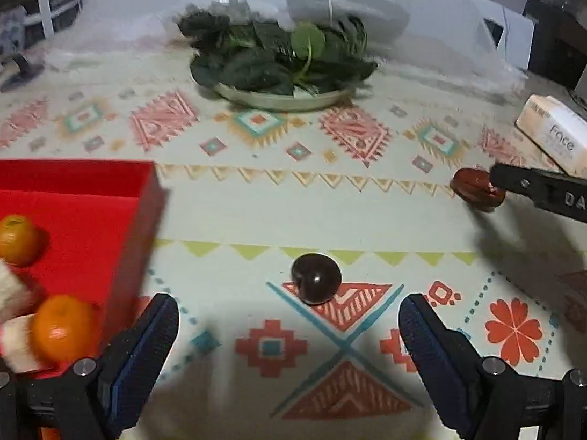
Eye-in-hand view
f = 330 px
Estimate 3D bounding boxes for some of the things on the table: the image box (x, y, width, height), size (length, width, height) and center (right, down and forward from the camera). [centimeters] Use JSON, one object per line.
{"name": "dark round fruit", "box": [291, 253, 51, 52], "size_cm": [2.5, 2.4, 2.2], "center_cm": [1.2, 3.5, 18.0]}

